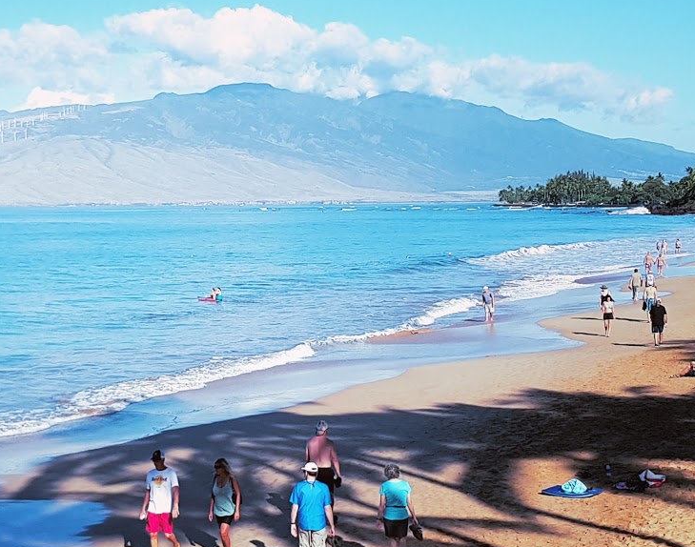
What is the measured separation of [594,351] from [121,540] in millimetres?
19502

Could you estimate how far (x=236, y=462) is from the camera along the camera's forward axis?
58.7 feet

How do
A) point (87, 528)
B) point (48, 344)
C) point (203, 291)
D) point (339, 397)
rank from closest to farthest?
point (87, 528), point (339, 397), point (48, 344), point (203, 291)

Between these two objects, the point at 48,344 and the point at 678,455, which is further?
the point at 48,344

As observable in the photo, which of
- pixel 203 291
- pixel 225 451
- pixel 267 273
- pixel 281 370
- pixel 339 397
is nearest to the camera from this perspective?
pixel 225 451

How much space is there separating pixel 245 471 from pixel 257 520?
8.50 ft

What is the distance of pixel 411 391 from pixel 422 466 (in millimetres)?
7467

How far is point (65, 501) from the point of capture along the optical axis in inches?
629

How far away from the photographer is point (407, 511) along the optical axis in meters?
11.9

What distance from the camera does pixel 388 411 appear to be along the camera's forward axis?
22.1 metres

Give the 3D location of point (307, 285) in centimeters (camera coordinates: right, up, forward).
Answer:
(-250, -80, 6135)

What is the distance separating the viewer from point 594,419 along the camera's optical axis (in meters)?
20.1

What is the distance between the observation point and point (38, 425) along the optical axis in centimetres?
2223

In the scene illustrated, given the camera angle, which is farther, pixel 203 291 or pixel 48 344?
pixel 203 291

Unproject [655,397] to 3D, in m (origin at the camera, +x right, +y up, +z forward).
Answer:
(6.75, -2.76, 22.09)

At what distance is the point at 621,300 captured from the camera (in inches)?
1791

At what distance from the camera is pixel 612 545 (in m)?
12.5

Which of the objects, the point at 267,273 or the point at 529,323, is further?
the point at 267,273

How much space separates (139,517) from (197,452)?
151 inches

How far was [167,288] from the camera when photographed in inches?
2387

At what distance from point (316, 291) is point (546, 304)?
15866 millimetres

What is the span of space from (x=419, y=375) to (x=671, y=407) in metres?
7.64

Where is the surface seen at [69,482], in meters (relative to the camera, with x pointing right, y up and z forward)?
(-4.90, -3.68, 17.08)
